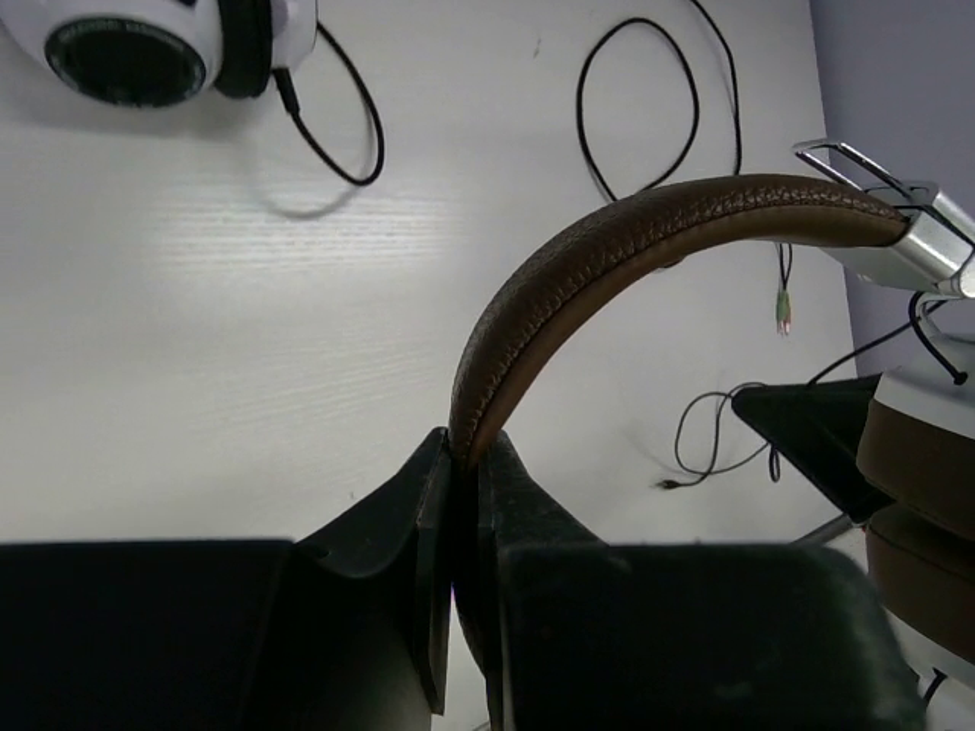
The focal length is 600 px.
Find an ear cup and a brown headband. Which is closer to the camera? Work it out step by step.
Ear cup: pixel (246, 61), depth ~ 30.4 cm
Brown headband: pixel (642, 235), depth ~ 11.3 cm
Comparison: 11.3 < 30.4
Closer: brown headband
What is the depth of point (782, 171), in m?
0.678
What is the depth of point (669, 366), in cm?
56.2
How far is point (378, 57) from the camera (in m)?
0.412
